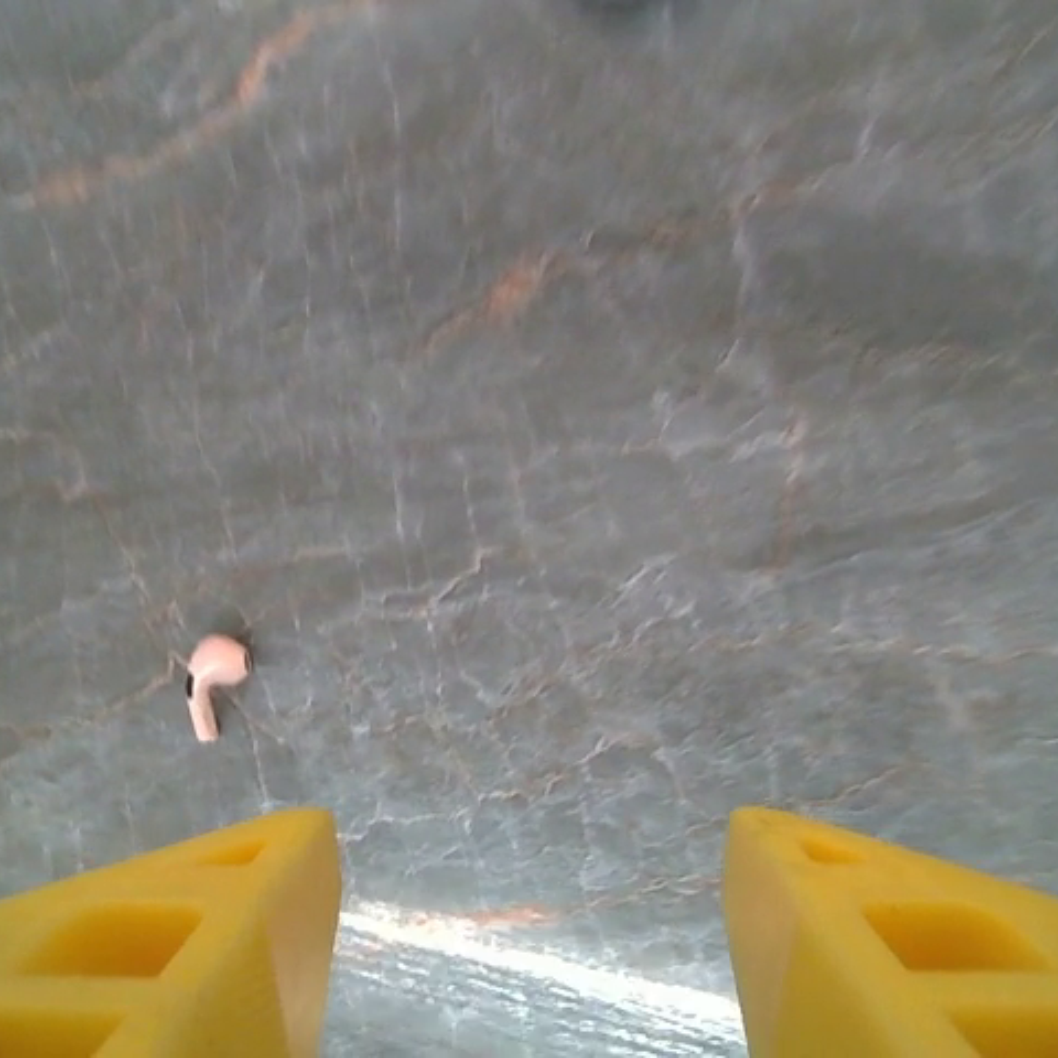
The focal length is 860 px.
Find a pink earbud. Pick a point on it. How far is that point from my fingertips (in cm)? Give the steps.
Where the fingertips would meet: pixel (530, 845), depth ~ 9.3 cm
Pink earbud: pixel (210, 675), depth ~ 24.8 cm
Forward = object depth - fingertip depth = 24.8 - 9.3 = 15.5 cm
Right of the fingertips ~ -9.2 cm
Down from the fingertips ~ 0.9 cm
Straight-line distance = sqrt(forward**2 + right**2 + down**2) = sqrt(15.5**2 + (-9.2)**2 + 0.9**2) = 18.0 cm
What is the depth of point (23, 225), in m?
0.291
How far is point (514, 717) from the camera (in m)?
0.232
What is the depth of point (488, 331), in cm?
23.8
